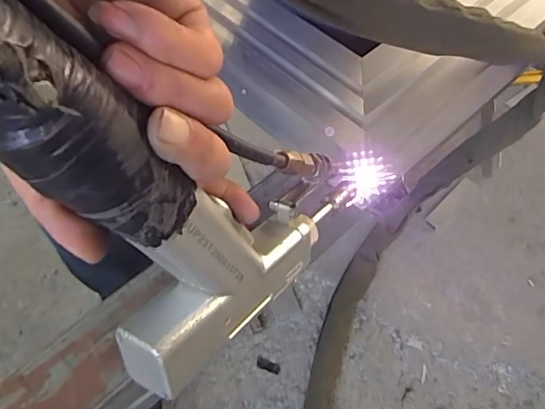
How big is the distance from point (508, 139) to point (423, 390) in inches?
17.89

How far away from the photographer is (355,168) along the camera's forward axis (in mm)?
402

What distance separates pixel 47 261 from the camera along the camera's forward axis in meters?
1.00

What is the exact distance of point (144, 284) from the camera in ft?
1.46

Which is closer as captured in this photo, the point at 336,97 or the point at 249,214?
the point at 249,214

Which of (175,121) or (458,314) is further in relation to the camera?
(458,314)

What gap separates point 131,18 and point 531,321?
850mm

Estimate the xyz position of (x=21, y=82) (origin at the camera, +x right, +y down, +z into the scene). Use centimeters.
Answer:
(-6.7, -3.3, 13.7)

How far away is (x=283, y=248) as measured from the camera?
29.4 centimetres

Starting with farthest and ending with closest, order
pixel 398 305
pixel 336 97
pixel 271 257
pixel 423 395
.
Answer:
pixel 398 305 > pixel 423 395 > pixel 336 97 > pixel 271 257

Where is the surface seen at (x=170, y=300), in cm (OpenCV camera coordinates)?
(-5.3, 5.1, 25.1)

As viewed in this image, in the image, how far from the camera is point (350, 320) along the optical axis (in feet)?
2.72

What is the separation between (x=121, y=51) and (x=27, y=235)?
100.6 centimetres

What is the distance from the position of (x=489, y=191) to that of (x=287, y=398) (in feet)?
1.92

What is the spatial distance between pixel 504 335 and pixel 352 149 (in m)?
0.58

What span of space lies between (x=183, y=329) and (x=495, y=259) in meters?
0.79

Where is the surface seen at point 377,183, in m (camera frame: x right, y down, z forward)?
(0.092, -0.018, 0.394)

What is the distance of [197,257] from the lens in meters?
0.23

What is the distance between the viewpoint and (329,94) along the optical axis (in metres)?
0.45

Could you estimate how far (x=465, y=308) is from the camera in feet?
2.65

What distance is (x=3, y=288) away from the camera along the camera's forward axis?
978mm

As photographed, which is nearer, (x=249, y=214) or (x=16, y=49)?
(x=16, y=49)

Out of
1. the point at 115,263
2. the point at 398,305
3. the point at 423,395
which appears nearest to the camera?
the point at 115,263
